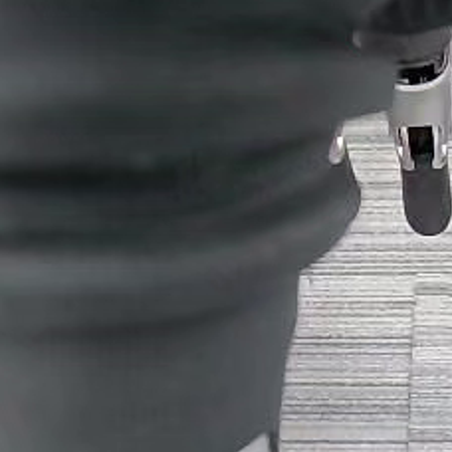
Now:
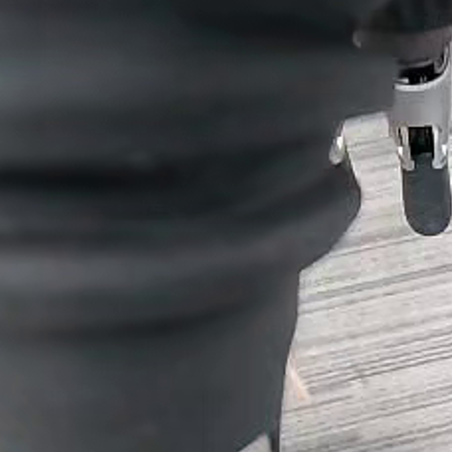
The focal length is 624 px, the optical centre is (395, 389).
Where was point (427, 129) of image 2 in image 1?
on the gripper
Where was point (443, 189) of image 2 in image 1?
on the gripper
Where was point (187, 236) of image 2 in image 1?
on the gripper
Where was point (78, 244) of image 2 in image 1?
on the gripper
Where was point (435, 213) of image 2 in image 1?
on the gripper
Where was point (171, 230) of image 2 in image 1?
on the gripper
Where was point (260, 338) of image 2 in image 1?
on the gripper
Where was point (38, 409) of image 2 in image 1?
on the gripper
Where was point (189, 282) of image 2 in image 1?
on the gripper
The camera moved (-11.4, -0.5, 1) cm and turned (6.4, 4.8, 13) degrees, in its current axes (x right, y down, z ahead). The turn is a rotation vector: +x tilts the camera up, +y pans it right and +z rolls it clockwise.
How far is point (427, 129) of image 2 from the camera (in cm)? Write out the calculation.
Same point in image 1: it moves with the camera, so can't triangulate
Depth by eye ~ 15.6 cm
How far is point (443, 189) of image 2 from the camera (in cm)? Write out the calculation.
Same point in image 1: it moves with the camera, so can't triangulate
Depth by eye ~ 17.9 cm
